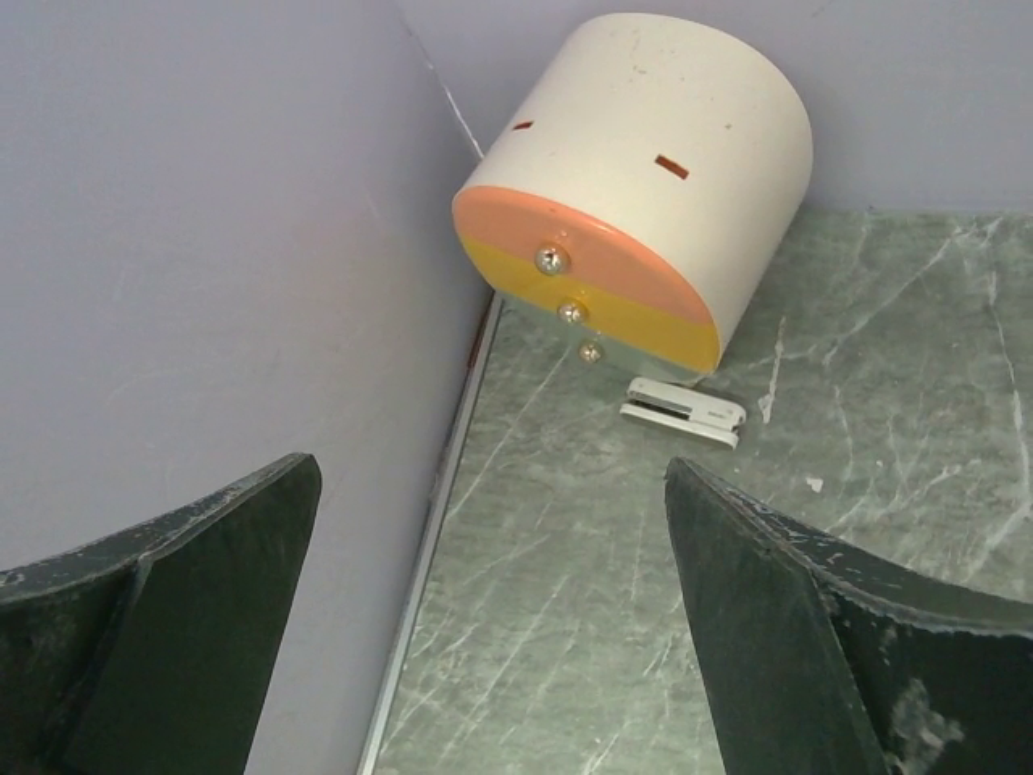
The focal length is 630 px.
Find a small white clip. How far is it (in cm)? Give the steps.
Pixel: (665, 404)
Opposite edges: (626, 393), (738, 426)
Apparent size = sqrt((738 - 626)**2 + (426 - 393)**2) = 117 px
Physical size ~ 10.1 cm
Distance from the camera = focal length * physical size / apparent size = 630 * 10.1 / 117 = 54.4 cm
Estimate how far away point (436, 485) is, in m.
0.649
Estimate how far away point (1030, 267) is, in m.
0.536
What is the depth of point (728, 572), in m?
0.118
